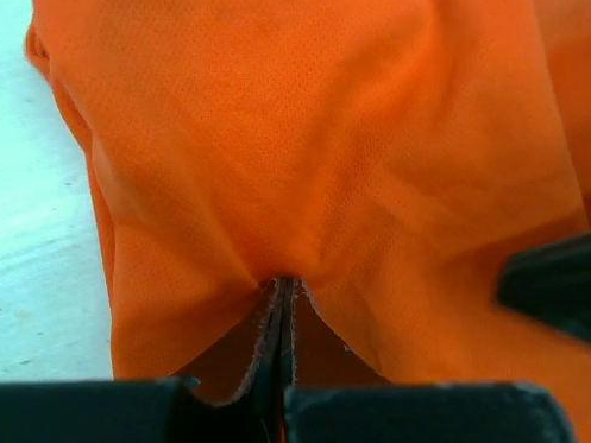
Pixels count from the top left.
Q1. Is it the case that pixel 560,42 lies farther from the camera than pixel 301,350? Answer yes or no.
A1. Yes.

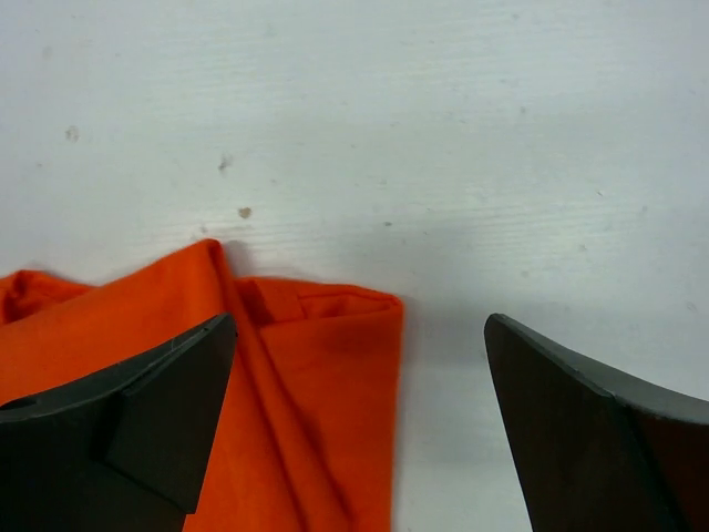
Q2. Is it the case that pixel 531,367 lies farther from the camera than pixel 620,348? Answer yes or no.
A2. No.

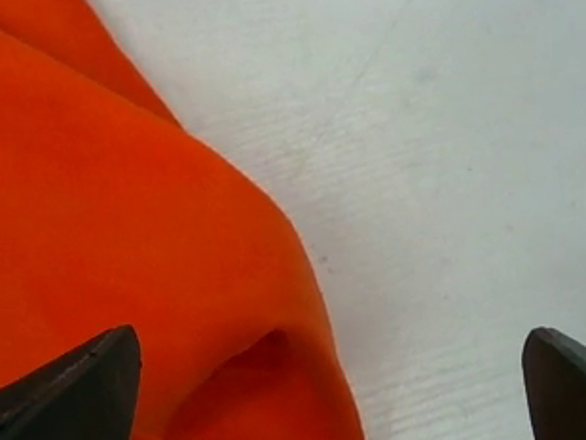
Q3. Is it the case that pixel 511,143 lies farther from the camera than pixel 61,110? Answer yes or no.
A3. Yes.

